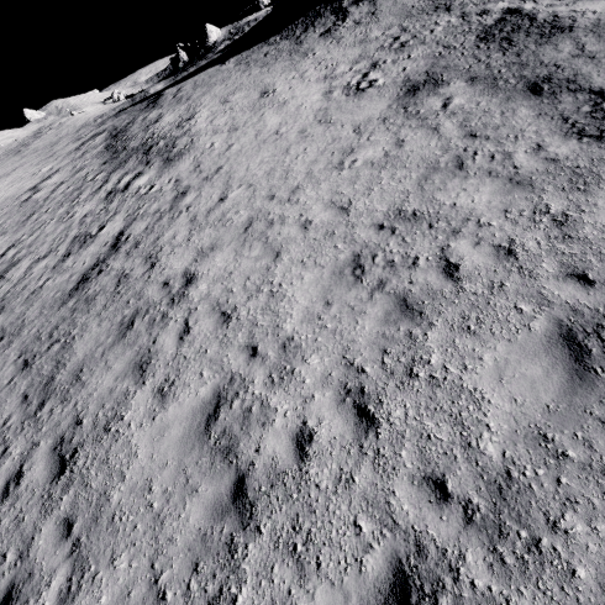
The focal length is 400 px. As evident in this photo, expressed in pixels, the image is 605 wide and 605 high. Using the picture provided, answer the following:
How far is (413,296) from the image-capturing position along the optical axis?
737 centimetres

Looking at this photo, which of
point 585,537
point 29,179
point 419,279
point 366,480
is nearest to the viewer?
point 585,537

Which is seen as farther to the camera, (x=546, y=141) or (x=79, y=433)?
(x=546, y=141)

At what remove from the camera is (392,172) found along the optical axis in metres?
10.7

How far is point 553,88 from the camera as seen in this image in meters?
10.9

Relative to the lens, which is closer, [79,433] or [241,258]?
[79,433]

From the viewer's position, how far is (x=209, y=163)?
15.7 meters

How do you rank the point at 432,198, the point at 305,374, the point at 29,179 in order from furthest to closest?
1. the point at 29,179
2. the point at 432,198
3. the point at 305,374

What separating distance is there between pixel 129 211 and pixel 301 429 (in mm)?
12341

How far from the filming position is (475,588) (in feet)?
13.9

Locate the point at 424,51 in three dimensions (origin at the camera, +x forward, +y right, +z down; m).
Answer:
(16.37, 5.14, -10.64)

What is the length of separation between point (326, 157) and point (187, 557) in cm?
1106

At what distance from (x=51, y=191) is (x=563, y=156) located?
2246 cm

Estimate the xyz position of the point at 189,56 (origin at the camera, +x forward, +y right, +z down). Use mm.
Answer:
(72921, -21296, -46617)

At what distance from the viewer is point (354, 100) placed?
595 inches

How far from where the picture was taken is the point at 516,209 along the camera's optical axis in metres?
8.04

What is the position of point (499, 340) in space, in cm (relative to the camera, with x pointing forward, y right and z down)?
(614, 304, 57)

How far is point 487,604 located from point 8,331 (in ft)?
43.7

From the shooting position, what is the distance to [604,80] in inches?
402

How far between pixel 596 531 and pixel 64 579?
695 centimetres

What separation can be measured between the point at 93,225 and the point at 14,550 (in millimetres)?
11821

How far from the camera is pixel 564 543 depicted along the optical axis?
4204mm

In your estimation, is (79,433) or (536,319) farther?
(79,433)
